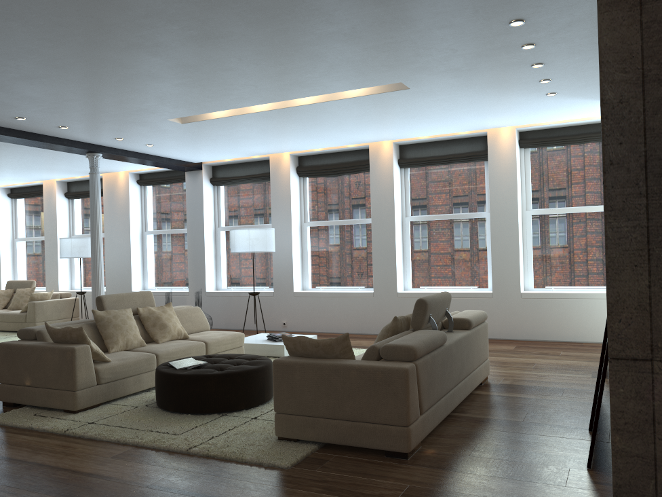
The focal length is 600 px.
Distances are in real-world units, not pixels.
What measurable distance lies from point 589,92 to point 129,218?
8.55 metres

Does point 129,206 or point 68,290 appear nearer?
point 129,206

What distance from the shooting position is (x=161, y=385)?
5107mm

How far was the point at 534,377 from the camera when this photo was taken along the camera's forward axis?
609cm

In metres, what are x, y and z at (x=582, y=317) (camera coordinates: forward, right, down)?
(8.18, 3.41, 0.93)

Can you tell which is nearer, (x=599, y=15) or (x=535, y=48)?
(x=599, y=15)

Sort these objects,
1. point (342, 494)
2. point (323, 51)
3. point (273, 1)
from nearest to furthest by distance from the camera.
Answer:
point (342, 494) → point (273, 1) → point (323, 51)

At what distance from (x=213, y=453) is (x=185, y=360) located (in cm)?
157

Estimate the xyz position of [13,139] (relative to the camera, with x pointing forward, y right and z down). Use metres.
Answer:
(7.68, -4.07, -1.40)

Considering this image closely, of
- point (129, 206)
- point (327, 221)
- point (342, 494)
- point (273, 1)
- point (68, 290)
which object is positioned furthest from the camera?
point (68, 290)

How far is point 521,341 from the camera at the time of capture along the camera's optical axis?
8.41m

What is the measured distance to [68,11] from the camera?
402 centimetres

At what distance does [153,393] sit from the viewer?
19.0 feet

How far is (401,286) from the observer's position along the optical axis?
9.50 meters

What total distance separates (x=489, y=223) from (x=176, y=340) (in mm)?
4919

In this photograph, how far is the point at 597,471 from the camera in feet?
11.6

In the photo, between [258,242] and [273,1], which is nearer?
[273,1]

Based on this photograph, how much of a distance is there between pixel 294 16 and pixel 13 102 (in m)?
3.70

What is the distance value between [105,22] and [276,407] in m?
2.96

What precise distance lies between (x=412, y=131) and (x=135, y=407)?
17.3 feet

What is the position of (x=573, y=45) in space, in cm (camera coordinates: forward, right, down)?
(506, 203, -170)

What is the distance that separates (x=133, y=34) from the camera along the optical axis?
449 centimetres

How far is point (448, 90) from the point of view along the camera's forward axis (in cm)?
637
